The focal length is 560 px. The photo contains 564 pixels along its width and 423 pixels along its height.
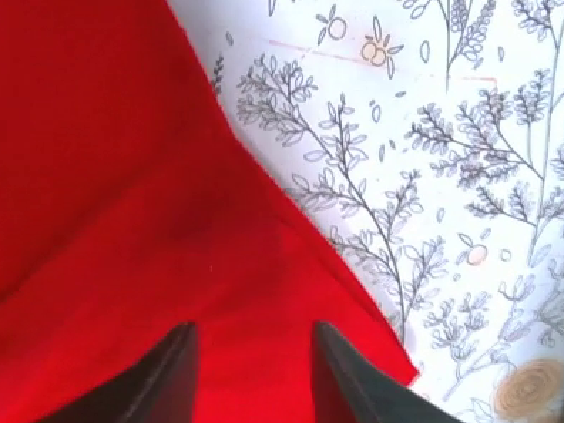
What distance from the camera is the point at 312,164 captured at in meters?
0.189

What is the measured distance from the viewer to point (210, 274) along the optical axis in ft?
0.637

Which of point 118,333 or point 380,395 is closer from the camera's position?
point 380,395

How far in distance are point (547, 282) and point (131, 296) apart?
174mm

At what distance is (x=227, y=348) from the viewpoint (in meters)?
0.211

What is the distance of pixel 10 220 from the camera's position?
17.0 cm

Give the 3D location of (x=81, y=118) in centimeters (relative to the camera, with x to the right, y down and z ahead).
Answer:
(-5.8, -2.6, 16.1)

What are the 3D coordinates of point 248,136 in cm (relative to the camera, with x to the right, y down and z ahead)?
(-1.1, -2.3, 17.9)

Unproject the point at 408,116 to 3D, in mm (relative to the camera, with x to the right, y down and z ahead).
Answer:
(41, -31, 190)

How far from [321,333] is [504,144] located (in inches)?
4.50

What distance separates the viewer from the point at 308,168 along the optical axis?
0.622 ft

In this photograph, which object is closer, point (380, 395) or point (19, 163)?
point (380, 395)

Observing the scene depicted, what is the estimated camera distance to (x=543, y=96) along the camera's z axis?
201 mm

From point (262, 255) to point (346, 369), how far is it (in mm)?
93

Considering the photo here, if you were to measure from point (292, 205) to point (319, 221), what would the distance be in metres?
0.014

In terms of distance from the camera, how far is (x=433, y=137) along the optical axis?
19.6cm

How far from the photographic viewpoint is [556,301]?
0.249m

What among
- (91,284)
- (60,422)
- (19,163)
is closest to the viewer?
(60,422)

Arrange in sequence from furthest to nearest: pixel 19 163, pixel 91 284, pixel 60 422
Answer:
pixel 91 284 > pixel 19 163 > pixel 60 422

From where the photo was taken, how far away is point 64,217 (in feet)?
0.569

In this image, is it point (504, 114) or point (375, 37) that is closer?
point (375, 37)

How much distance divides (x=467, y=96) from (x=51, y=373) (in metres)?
0.173
